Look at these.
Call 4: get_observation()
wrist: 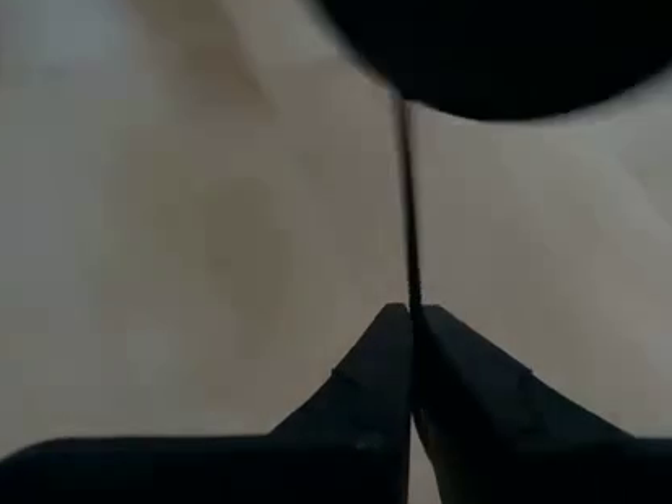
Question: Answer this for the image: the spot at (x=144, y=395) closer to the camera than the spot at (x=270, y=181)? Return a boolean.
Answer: True

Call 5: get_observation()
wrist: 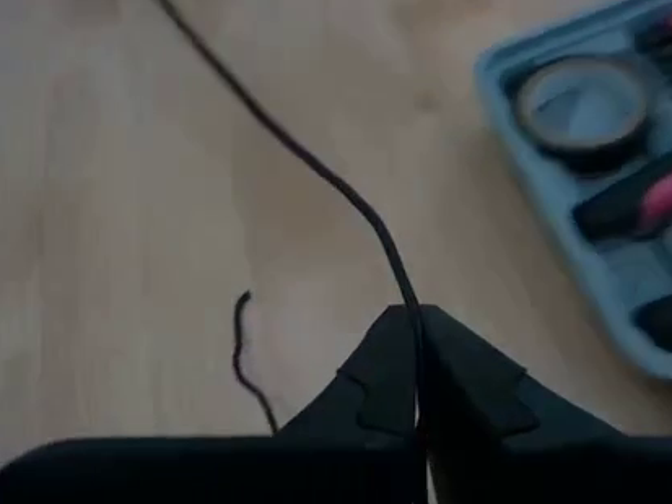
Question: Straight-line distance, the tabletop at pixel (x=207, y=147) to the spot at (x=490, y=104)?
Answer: ~12.1 cm

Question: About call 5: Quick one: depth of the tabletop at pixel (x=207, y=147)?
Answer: The tabletop at pixel (x=207, y=147) sits about 22.9 cm away.

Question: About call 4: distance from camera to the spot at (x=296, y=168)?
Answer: Estimated at 20.5 cm.

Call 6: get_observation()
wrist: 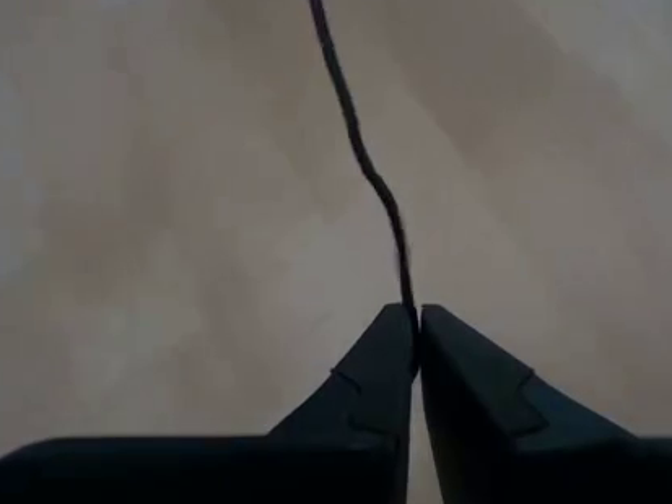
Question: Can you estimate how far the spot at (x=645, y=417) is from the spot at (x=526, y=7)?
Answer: About 12.0 cm apart.

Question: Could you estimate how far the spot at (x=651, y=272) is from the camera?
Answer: Around 12.1 cm.

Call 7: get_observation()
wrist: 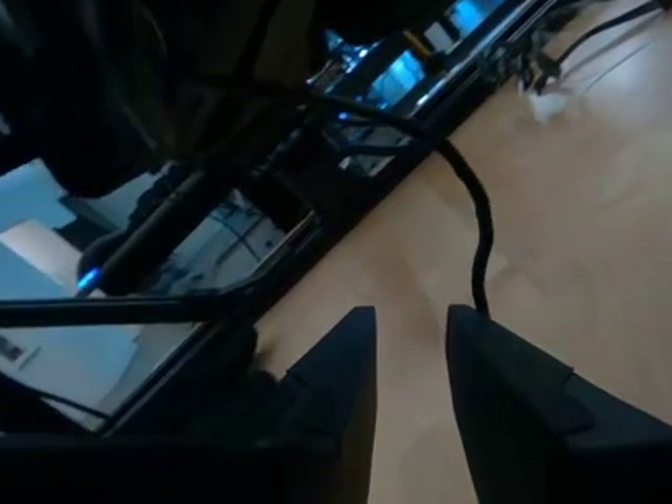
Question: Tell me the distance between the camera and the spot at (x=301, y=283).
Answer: Roughly 45.7 cm from the viewpoint.

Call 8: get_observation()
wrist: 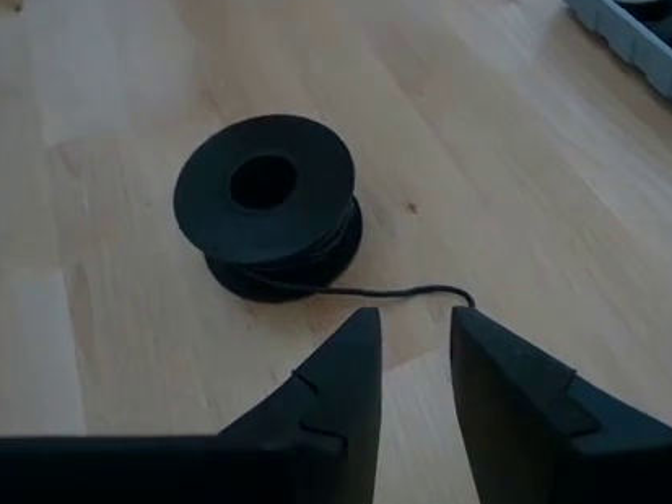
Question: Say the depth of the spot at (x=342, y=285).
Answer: Close to 20.6 cm.

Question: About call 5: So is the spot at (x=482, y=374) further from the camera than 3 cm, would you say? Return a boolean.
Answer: True

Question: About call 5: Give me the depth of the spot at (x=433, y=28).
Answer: Its depth is about 22.4 cm.

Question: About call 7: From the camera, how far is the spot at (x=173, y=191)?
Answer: 90.0 cm from the camera.

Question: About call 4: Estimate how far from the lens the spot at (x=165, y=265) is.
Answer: It's roughly 18.7 cm from the lens.

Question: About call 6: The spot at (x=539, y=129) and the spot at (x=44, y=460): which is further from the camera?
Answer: My answer is the spot at (x=539, y=129).

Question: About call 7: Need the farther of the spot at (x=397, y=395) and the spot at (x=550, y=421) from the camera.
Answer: The spot at (x=397, y=395) is more distant.

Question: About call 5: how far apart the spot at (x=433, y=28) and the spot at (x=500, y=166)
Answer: Roughly 7.8 cm.

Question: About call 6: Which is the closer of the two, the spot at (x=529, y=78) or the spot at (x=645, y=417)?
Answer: The spot at (x=645, y=417) is nearer.

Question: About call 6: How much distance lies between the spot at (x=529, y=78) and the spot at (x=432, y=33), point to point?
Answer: The distance is about 3.5 cm.

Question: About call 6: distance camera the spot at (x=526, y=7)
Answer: Approximately 15.6 cm.

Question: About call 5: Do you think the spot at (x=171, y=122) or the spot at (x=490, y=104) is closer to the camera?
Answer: Looks like the spot at (x=490, y=104).

